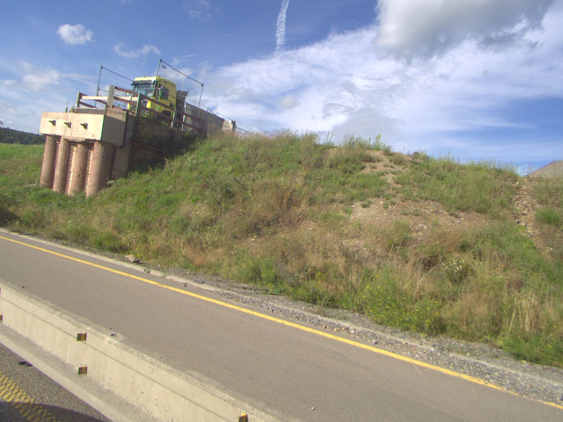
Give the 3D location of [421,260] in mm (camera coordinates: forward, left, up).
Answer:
(8950, -3559, -1212)

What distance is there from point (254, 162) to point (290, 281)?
429 inches

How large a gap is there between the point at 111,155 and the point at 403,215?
1432 centimetres

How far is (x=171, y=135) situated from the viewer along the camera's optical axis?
20.2 meters

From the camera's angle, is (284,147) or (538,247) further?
(284,147)

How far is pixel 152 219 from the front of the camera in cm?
1291

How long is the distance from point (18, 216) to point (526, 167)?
2086 cm

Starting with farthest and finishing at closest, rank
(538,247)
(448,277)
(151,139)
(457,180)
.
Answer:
(151,139), (457,180), (538,247), (448,277)

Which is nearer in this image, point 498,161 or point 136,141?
point 498,161

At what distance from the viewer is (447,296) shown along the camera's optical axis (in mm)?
6636

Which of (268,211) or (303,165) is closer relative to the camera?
(268,211)

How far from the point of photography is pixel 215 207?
13.5m

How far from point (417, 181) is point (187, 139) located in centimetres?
1385

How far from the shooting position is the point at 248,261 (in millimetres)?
7724

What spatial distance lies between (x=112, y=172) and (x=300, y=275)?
1432 centimetres

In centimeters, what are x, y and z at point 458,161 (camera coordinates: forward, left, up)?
(1738, -864, 233)

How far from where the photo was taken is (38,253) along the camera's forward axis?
26.1ft

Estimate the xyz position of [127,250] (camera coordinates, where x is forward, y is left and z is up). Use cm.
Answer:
(1029, 465, -117)

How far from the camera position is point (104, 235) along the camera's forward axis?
33.4ft

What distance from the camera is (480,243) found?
10.3 meters

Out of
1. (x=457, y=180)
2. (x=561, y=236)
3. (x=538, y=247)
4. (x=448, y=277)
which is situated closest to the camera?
(x=448, y=277)

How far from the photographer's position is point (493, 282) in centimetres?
649

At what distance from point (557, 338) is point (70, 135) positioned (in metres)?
20.8
